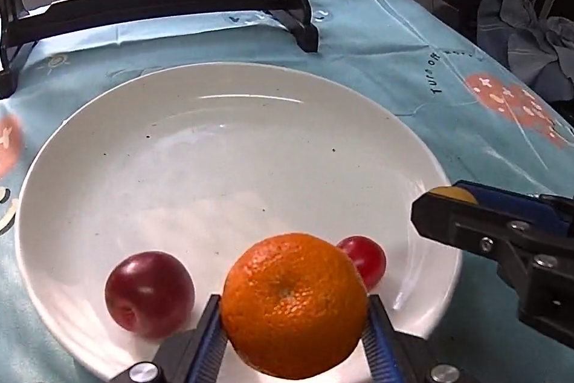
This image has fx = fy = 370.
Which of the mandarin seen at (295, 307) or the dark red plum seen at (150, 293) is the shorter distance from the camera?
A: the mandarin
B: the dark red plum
A
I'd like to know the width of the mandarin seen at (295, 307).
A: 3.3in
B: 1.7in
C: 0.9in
B
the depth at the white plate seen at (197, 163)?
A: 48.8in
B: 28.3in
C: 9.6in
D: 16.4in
C
